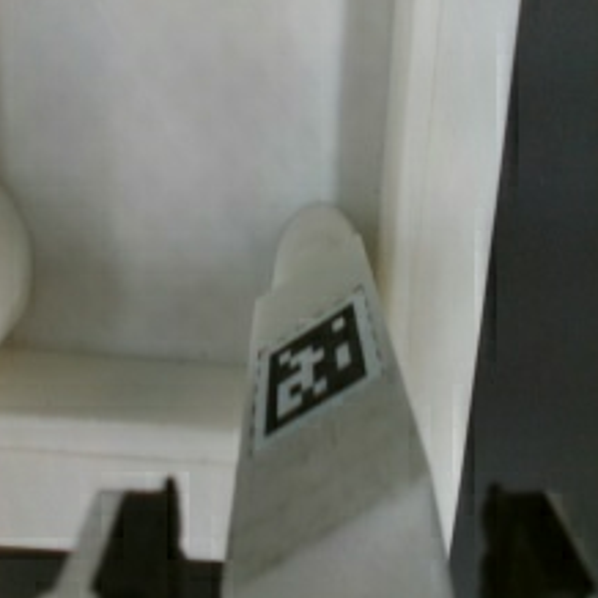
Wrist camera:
[request] Tell me: the white tray located at column 185, row 154 or the leg located at column 327, row 456, which is nearer the camera?
[reply] The leg.
[request] Distance of the leg located at column 327, row 456 relative to the point at column 185, row 28, in cm? Round it.
[reply] 10 cm.
[request] Need depth of the point at column 174, row 234 from the camera. (Unit: cm) Round it.
[reply] 15 cm.
[request] Estimate how far from the lens the point at column 517, row 388 is. (Unit: cm) Round it.
[reply] 17 cm.
[request] Depth to the point at column 401, row 253, please. (Unit: cm) Round it.
[reply] 13 cm.
[request] Is the point at column 451, row 141 less than 22 cm out from the lens? Yes or no?
[reply] Yes.
